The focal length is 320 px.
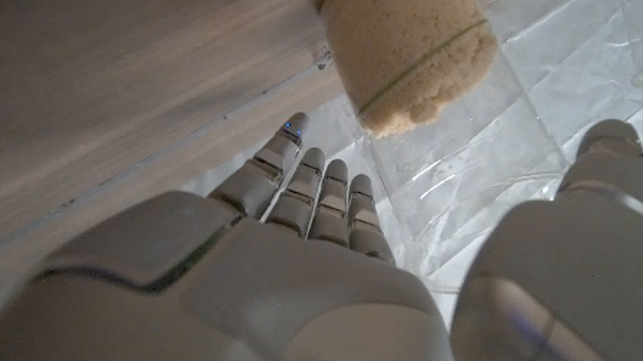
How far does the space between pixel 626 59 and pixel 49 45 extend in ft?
2.80

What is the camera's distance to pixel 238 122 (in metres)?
0.28

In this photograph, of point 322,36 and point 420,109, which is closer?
point 420,109

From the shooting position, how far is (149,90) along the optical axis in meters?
0.13

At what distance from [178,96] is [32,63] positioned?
0.226ft

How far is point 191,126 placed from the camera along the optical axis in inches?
8.32

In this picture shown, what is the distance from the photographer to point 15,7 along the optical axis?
0.211ft

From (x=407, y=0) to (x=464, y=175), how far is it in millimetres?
479

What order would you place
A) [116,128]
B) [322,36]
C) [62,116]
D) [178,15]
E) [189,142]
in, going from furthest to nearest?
[189,142], [322,36], [116,128], [62,116], [178,15]

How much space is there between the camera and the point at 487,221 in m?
0.54

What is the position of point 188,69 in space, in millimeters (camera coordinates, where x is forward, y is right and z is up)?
(129, -51, 40)

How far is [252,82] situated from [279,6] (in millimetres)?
77

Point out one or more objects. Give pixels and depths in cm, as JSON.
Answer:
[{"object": "sugar cup", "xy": [434, 98], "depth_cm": 11.9}]

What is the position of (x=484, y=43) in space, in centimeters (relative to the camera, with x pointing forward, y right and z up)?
(11.3, 6.2, 4.8)

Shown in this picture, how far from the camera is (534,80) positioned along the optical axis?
544 mm

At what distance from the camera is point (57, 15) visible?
0.07m

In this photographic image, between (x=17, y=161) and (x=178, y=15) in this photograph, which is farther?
(x=17, y=161)

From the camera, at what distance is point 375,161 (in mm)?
516
